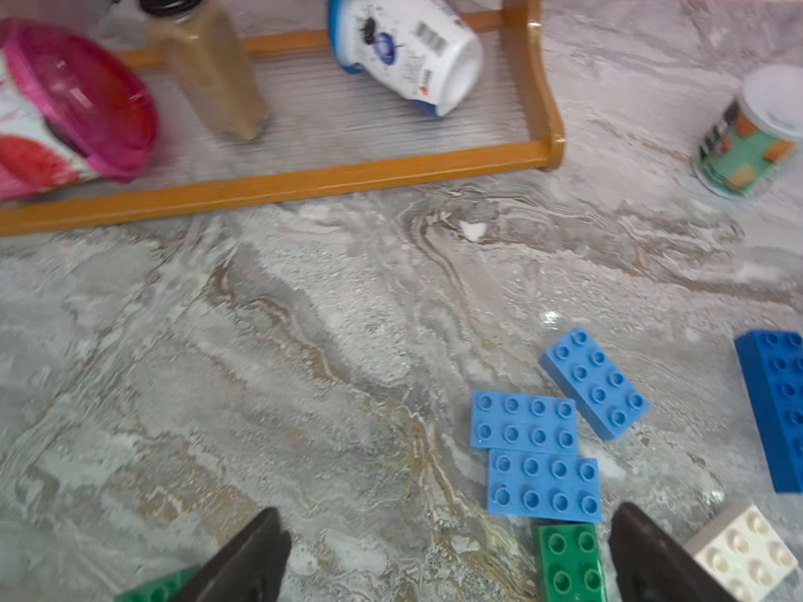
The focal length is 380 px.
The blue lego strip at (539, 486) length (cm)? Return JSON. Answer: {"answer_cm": 6.4}
